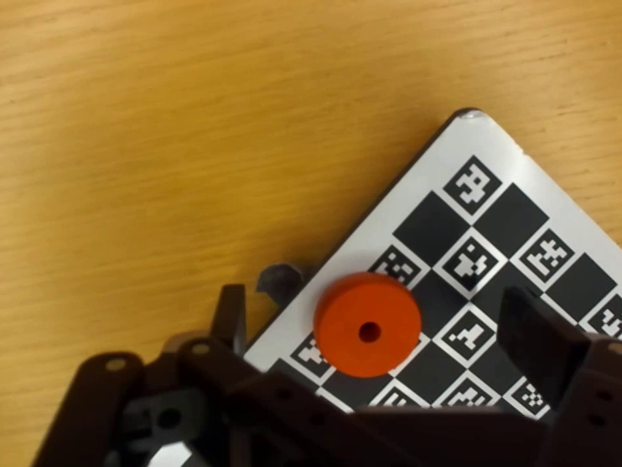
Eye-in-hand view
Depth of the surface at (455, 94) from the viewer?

0.177m

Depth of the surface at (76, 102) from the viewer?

0.167m

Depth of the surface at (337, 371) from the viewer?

0.177m

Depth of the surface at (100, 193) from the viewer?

0.175m

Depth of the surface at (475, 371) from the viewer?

0.185m

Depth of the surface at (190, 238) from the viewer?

0.181m

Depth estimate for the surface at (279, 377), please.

0.096m

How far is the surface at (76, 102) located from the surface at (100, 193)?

0.034m

